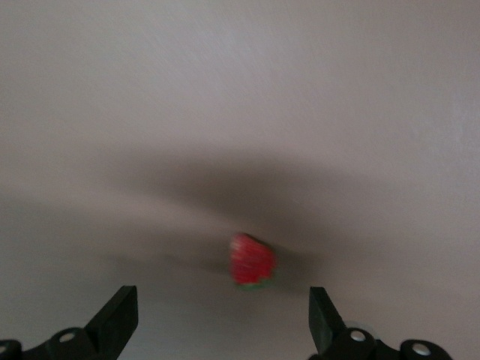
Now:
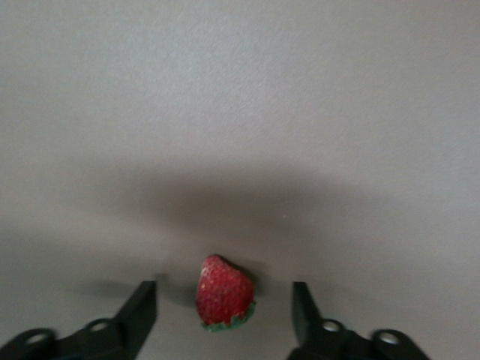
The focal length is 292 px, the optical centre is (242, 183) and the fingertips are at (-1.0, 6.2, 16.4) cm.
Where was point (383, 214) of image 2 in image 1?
[379, 198]
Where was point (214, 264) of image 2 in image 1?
[243, 239]
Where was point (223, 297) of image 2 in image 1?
[253, 263]
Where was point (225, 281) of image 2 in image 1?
[253, 251]
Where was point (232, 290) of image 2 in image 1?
[259, 258]
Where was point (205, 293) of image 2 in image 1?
[238, 262]
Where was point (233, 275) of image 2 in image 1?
[259, 247]
